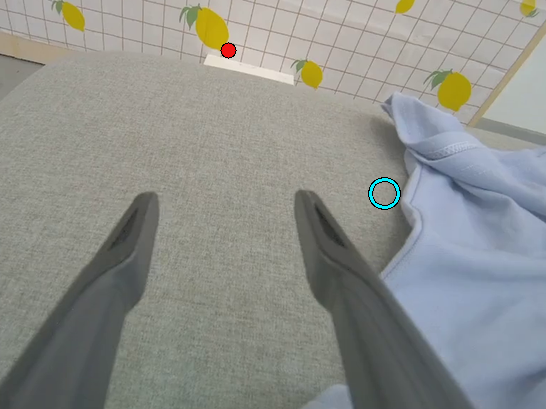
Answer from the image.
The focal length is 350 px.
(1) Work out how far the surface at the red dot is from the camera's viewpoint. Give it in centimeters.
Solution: 76 cm from the camera.
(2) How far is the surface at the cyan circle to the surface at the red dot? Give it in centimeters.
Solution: Looks like 63 cm.
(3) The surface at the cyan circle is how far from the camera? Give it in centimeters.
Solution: Close to 25 cm.
